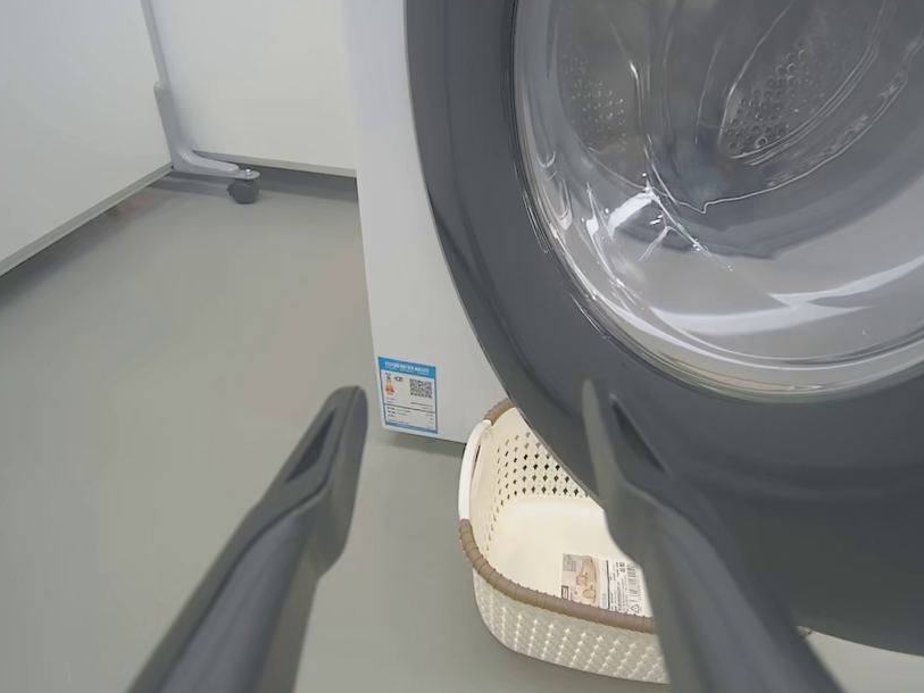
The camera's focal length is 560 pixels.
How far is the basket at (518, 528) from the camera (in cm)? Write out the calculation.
Physical span ≈ 20.3 cm
Endpoints: (466, 445), (612, 677)
Span in pixels = √((612 - 466)² + (677 - 445)²) = 274 px
Depth = focal length · physical span / span in pixels = 560 · 20.3 / 274 = 41.5 cm
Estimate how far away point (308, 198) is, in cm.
101.4
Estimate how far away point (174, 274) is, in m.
0.767
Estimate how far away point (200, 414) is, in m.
0.585
